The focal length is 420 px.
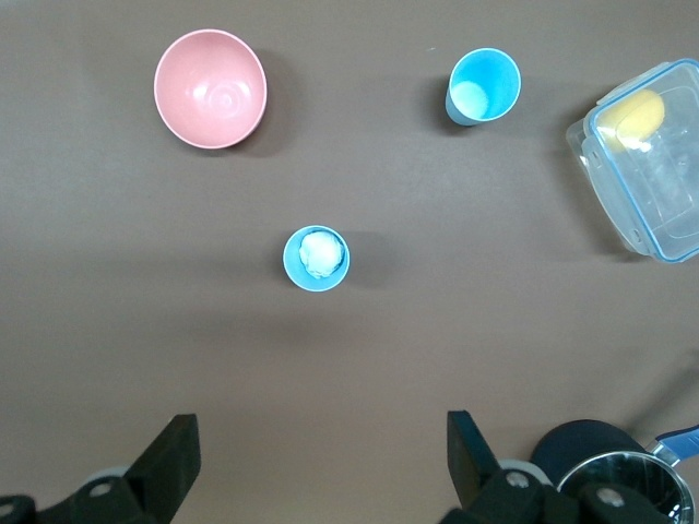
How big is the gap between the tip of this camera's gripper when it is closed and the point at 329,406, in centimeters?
45.6

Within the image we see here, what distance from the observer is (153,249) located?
578mm

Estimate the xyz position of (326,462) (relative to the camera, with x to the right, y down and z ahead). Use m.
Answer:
(-0.038, 0.287, 0.608)

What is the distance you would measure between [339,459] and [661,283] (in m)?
0.501

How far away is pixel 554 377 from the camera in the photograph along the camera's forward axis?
22.72 inches

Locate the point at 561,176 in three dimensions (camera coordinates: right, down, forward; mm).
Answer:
(270, -113, 542)

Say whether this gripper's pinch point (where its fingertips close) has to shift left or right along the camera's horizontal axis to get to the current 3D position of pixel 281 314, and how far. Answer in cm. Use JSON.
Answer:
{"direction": "left", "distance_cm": 8.7}

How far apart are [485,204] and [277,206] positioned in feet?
0.896

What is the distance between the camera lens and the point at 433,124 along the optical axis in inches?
21.30

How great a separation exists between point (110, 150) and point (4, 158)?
0.486ft

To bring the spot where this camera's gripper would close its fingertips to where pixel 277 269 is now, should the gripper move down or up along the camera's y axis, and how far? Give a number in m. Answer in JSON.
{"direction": "up", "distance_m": 0.052}

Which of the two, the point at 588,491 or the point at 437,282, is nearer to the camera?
the point at 588,491

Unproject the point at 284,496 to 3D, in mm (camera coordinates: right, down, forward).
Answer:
(-100, 342, 618)

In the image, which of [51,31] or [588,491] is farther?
[51,31]

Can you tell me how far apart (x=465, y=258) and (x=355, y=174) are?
7.21 inches

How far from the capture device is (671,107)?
0.474 meters

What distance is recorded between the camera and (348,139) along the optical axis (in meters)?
0.548

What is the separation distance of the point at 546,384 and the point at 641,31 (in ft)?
1.530

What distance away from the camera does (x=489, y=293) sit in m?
0.566

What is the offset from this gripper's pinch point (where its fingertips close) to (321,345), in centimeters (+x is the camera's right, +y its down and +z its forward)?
(-3.2, 5.3, 42.2)

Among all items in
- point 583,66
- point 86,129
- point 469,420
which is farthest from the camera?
point 86,129

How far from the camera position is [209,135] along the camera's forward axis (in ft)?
1.763

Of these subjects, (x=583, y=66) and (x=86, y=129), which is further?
(x=86, y=129)

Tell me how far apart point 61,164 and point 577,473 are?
30.36 inches

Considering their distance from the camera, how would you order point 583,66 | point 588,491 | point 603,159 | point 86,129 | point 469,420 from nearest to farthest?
point 588,491 < point 469,420 < point 603,159 < point 583,66 < point 86,129

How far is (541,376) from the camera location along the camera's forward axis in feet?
1.895

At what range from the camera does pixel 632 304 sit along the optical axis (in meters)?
0.559
